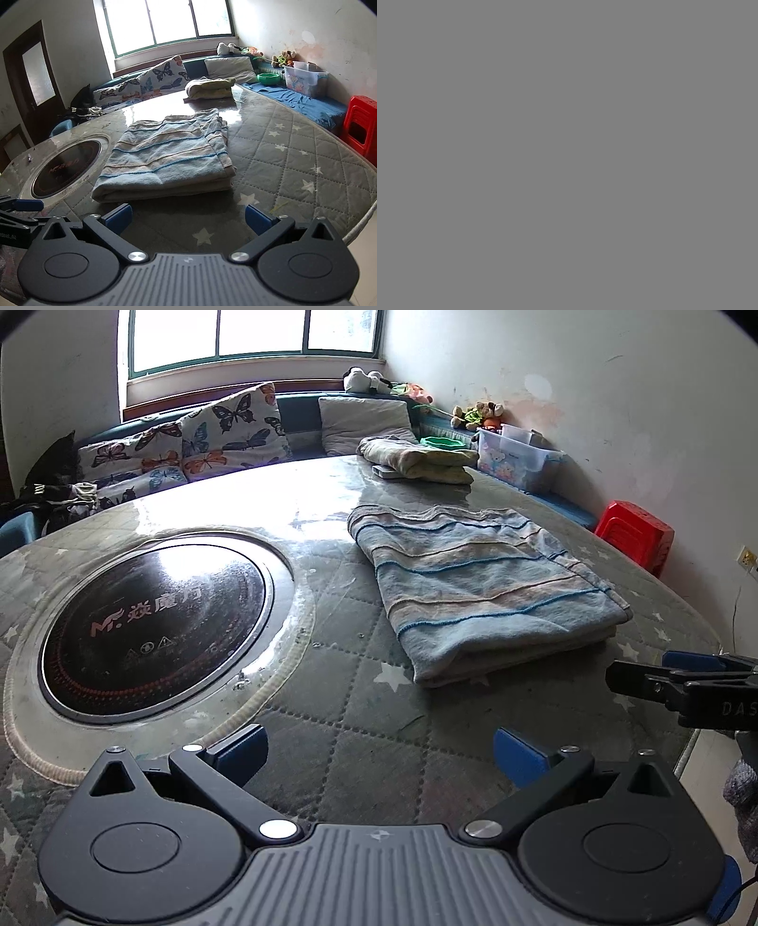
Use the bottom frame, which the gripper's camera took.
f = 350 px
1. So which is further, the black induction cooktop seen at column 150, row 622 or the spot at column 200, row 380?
spot at column 200, row 380
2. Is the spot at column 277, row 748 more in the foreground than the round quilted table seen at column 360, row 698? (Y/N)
Y
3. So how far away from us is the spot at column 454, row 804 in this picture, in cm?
16.9
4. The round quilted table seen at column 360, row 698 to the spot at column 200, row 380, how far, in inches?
106.7
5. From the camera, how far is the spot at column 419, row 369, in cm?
209.2
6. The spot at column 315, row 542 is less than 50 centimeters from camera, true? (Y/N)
Y
